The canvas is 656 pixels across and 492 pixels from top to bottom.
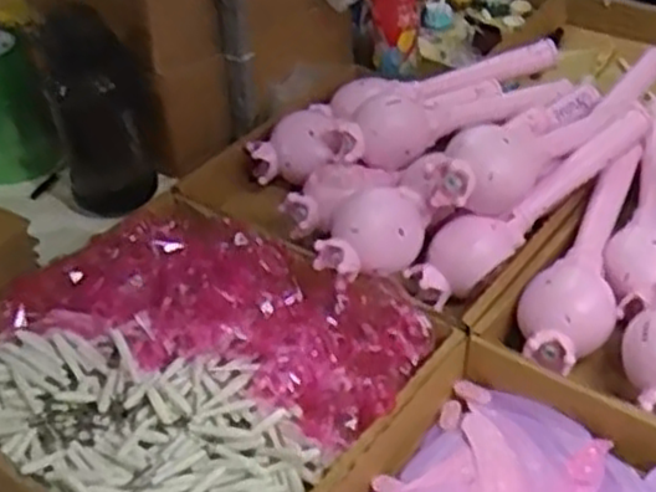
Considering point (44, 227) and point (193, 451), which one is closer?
point (193, 451)

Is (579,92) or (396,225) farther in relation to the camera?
(579,92)

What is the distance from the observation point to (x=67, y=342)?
32.48 inches

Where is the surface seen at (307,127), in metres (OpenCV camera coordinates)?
(-0.024, -0.137, 1.022)

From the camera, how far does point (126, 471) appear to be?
72.7 centimetres

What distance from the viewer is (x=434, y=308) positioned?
865mm

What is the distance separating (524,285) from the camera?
0.839 metres

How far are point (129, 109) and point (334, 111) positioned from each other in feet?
0.823

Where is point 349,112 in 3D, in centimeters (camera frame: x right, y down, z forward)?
(2.5, -15.5, 102.7)

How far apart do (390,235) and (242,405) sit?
212 mm

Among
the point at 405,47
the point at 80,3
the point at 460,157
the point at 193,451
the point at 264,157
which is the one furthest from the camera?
the point at 405,47

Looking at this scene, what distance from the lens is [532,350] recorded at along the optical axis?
30.87 inches

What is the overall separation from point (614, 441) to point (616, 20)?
77.0cm

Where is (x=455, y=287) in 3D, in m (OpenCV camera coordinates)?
(0.124, 0.041, 0.861)

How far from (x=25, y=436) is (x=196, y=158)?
16.30 inches

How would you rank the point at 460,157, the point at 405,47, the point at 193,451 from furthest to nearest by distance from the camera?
the point at 405,47, the point at 460,157, the point at 193,451

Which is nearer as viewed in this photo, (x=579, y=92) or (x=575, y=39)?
(x=579, y=92)

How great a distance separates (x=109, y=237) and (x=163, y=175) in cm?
19.0

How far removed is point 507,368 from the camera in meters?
0.788

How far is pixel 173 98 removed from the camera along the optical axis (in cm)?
99.1

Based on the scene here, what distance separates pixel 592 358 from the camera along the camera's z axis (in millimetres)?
818

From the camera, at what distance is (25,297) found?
2.736ft

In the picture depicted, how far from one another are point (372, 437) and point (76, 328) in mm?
312
